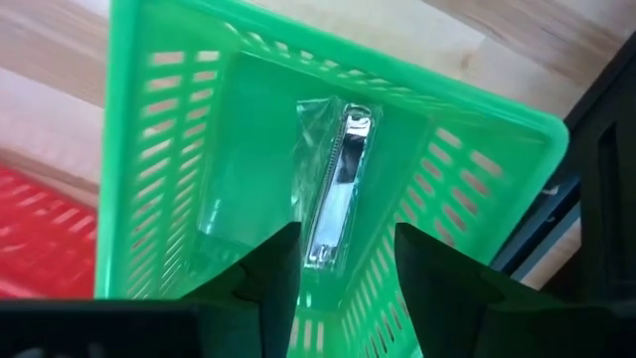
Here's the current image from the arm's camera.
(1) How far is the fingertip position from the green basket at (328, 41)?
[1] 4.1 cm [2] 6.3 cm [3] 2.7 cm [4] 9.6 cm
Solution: 2
